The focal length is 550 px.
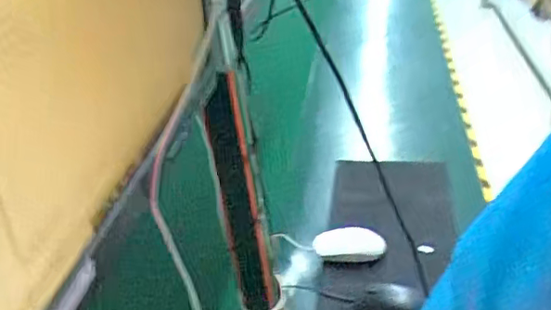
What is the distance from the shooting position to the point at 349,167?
1.071 metres

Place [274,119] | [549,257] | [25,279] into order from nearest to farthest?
[25,279], [549,257], [274,119]

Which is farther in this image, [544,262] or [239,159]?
[239,159]

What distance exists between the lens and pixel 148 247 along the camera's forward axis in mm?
433

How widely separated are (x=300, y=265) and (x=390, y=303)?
0.198 meters

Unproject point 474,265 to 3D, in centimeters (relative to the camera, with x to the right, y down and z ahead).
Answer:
(13.2, 7.4, 36.8)

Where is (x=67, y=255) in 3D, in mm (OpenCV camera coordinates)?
(-112, 54, 299)

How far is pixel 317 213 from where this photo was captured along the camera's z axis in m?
1.419

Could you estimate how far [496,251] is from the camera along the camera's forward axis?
1.158 ft

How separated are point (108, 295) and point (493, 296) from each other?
0.294 metres

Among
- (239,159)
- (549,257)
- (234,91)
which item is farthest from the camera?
(239,159)

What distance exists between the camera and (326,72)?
1.503m

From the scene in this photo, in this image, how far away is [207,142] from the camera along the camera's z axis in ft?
1.925

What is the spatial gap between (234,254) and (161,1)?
0.375m

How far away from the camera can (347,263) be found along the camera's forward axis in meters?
0.881

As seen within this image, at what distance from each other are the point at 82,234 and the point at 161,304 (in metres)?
0.179

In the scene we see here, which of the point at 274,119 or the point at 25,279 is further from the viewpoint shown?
the point at 274,119

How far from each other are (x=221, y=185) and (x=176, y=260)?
22.0cm

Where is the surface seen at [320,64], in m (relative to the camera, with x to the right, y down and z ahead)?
(0.119, -0.239, 1.462)

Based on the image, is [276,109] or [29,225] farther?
[276,109]

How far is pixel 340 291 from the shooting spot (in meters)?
0.836

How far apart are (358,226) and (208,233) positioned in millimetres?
315

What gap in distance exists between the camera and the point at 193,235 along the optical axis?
2.286 feet
